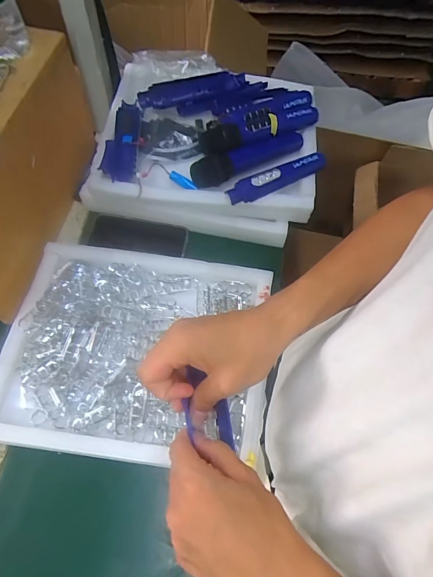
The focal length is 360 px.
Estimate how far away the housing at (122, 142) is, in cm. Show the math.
Edge pixels: (124, 102), (115, 181)
True span ≈ 13.0 cm
Apparent span = √((124 − 115)² + (181 − 102)²) = 80 px
Distance = focal length × true span ÷ apparent span = 360 × 13.0 ÷ 80 = 58.5 cm
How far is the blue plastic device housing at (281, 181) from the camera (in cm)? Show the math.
Edge pixels: (228, 197), (324, 162)
True span ≈ 15.9 cm
Apparent span = √((324 − 228)² + (197 − 162)²) = 102 px
Distance = focal length × true span ÷ apparent span = 360 × 15.9 ÷ 102 = 56.1 cm
